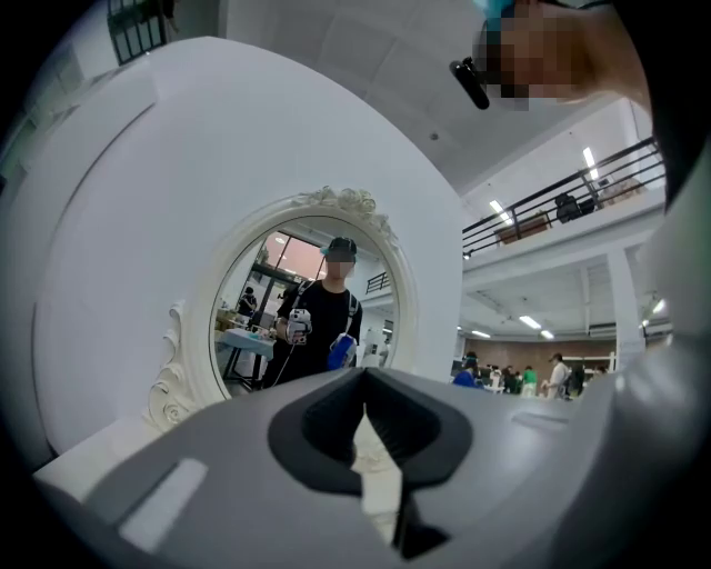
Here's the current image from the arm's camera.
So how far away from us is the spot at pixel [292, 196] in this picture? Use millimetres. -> 369 millimeters.
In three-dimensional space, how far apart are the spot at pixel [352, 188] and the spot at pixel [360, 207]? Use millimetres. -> 114 millimeters.
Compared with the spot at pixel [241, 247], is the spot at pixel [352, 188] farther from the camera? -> Yes.
